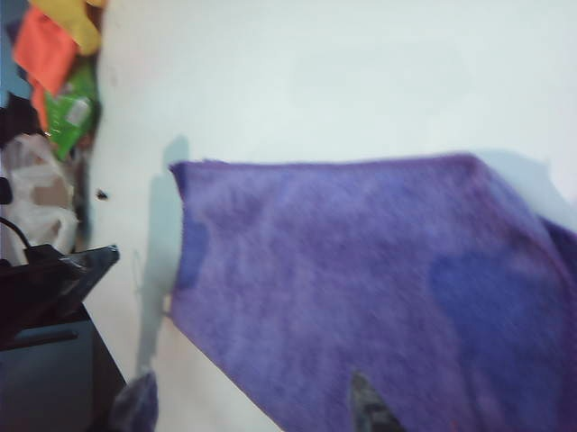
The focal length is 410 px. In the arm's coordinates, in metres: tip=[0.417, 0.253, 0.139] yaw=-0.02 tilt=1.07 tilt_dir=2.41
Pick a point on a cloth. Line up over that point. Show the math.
Cloth: at (361, 288)
Going straight down, the gripper lands at: (477, 330)
Offset right in the image: about -0.057 m
Offset up in the image: about 0.009 m
Image right, in the arm's axes = (cos(yaw), sin(yaw)) = (cos(-0.02), sin(-0.02)) = (1.000, -0.020)
Image up, in the arm's axes = (-sin(yaw), cos(yaw)) = (0.020, 1.000)
Move = offset right * image right + offset up * image up = -0.057 * (1.000, -0.020) + 0.009 * (0.020, 1.000) = (-0.057, 0.010) m
Target = tip + move = (0.417, 0.253) + (-0.057, 0.010) = (0.360, 0.263) m
Length of the move = sqrt((-0.057)^2 + 0.010^2) = 0.058 m
Lined up before moving (within 0.02 m)? 0.058 >= 0.02, so no
